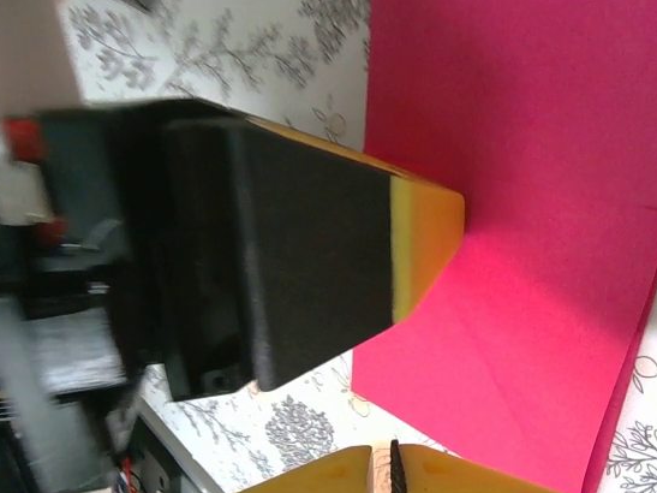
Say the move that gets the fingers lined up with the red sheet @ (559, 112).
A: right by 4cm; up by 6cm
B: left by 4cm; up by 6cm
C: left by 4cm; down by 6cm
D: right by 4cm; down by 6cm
A: right by 4cm; up by 6cm
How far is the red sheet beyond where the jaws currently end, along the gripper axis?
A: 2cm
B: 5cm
B: 5cm
